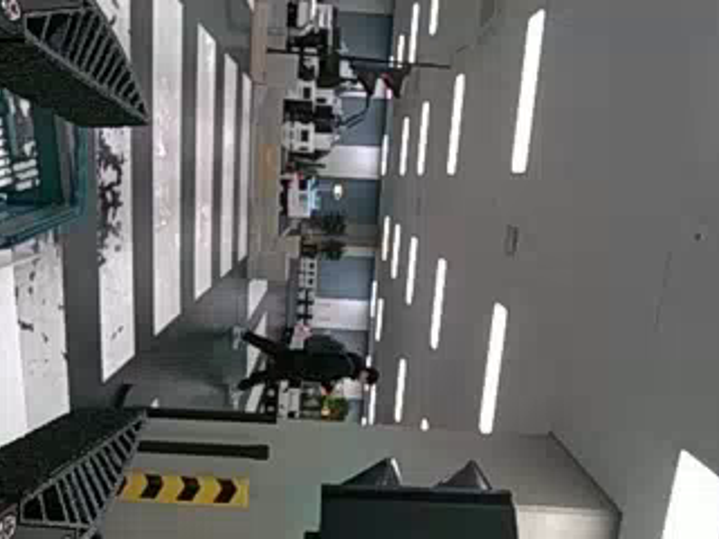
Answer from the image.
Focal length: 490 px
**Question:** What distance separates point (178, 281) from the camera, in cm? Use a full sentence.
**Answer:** The depth of point (178, 281) is 363.7 centimetres.

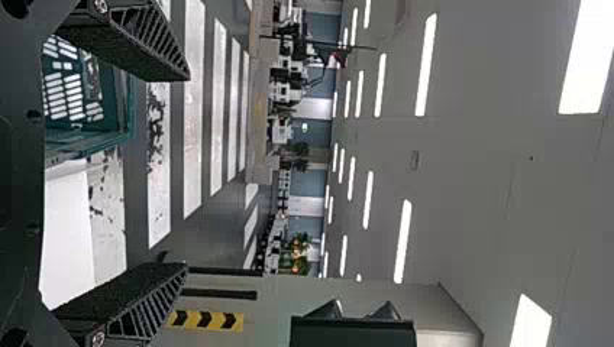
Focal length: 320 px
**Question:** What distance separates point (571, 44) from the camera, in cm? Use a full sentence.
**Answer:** The depth of point (571, 44) is 184.6 centimetres.

